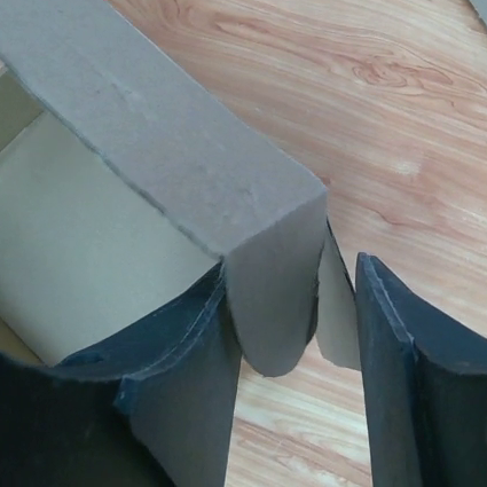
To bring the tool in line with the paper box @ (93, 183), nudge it left.
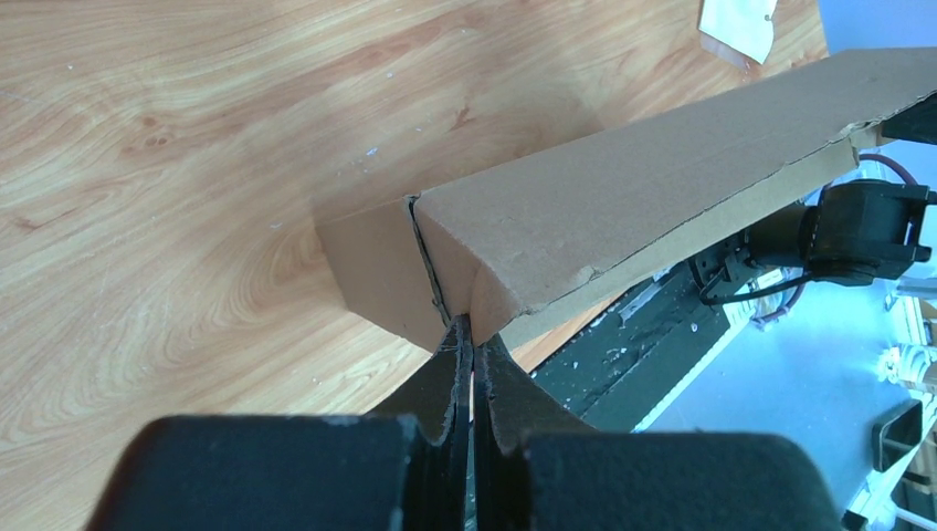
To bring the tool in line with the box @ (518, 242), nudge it right.
